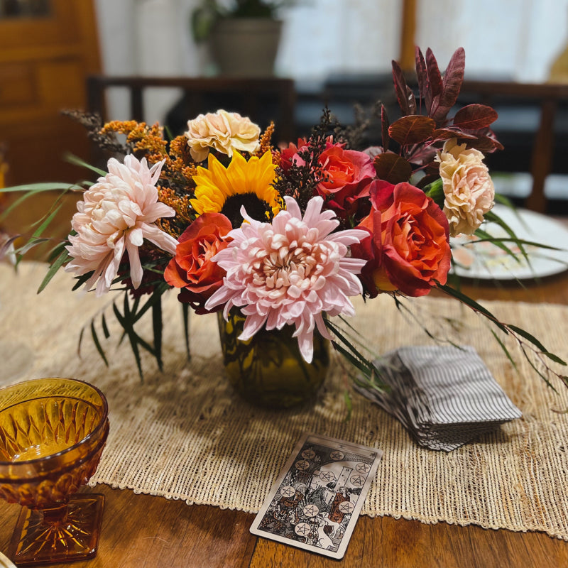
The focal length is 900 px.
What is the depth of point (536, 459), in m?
0.688
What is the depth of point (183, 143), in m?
0.714
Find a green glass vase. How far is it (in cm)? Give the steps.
Pixel: (271, 363)
Endpoints: (221, 342), (319, 385)
Size in the image = √((319 - 221)² + (385 - 342)²) = 107 px
True size ≈ 8.7 cm
Distance from the camera = focal length × true size / size in the image = 900 × 8.7 / 107 = 73.2 cm
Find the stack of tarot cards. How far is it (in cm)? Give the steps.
Pixel: (440, 394)
Endpoints: (358, 381), (520, 417)
Size in the image = √((520 - 358)² + (417 - 381)²) = 166 px
True size ≈ 13.5 cm
Distance from the camera = focal length × true size / size in the image = 900 × 13.5 / 166 = 73.2 cm
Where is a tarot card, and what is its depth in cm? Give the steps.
Pixel: (319, 495)
Endpoints: (282, 542), (358, 445)
Size in the image = √((358 - 282)² + (542 - 445)²) = 123 px
True size ≈ 9.0 cm
Distance from the camera = focal length × true size / size in the image = 900 × 9.0 / 123 = 65.9 cm
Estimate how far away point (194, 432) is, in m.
0.727
